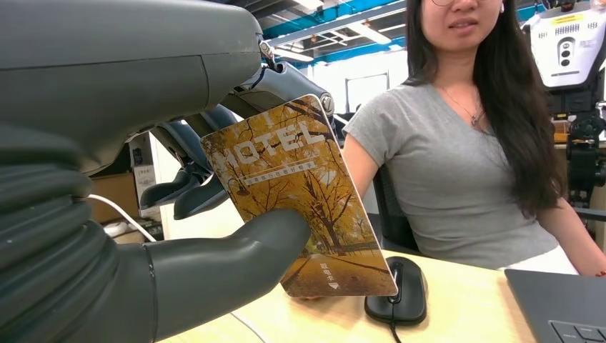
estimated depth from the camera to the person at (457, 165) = 60 centimeters.
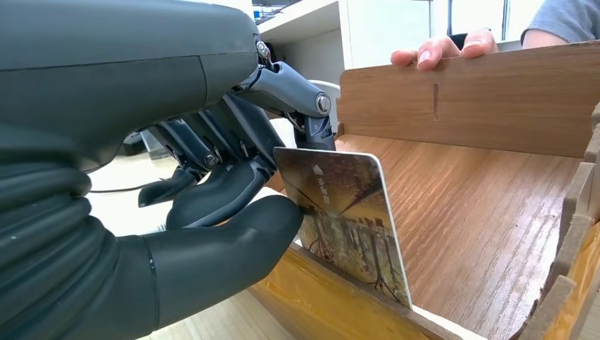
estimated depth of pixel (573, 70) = 16 centimeters.
